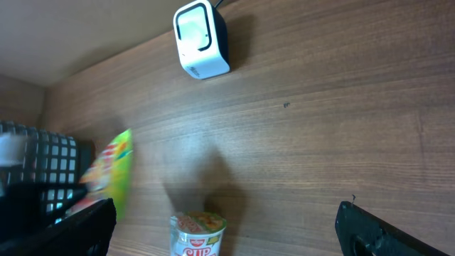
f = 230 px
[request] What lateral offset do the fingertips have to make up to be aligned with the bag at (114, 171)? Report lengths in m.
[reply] Probably 0.168m left.
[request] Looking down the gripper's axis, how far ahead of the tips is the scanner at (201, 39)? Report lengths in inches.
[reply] Approx. 14.8in.
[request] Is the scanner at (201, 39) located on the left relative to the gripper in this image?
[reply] Yes.
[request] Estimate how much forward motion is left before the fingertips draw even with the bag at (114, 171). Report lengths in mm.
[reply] Still 213mm.
